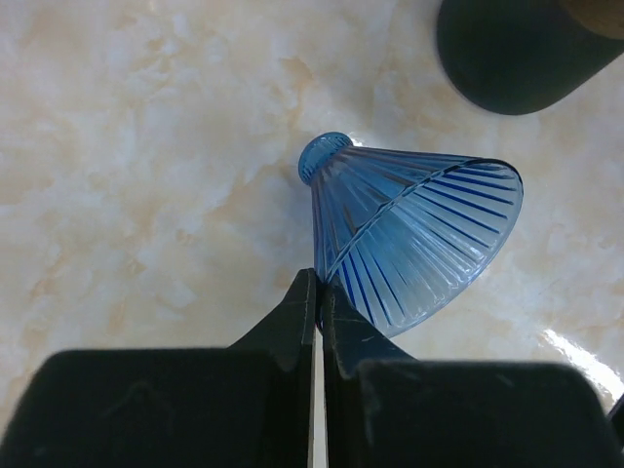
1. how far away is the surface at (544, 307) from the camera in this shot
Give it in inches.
Looks like 8.9 inches.
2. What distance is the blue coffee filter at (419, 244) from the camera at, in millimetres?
166 millimetres or so.
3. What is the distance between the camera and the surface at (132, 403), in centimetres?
3.2 centimetres or so.
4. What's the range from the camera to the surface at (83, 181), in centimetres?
That's 19.4 centimetres.
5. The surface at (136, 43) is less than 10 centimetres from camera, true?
No
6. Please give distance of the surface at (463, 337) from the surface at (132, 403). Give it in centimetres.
That's roughly 21.9 centimetres.
